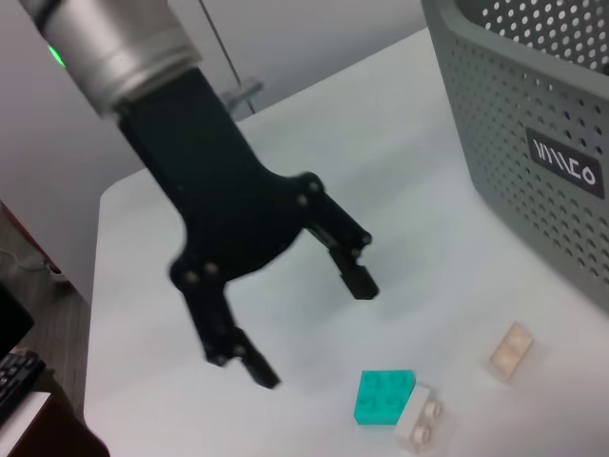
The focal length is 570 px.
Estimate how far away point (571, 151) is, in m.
0.28
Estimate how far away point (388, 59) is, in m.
0.71
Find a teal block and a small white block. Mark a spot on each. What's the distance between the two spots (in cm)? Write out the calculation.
Teal block: pixel (385, 389), depth: about 33.7 cm
Small white block: pixel (413, 432), depth: about 31.1 cm
Gap in the image plane: about 1.9 cm
Depth gap = 33.7 - 31.1 = 2.6 cm
Straight-line distance = sqrt(gap in the image plane^2 + depth gap^2) = sqrt(1.9^2 + 2.6^2) = 3.2 cm
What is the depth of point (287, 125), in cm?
67.8
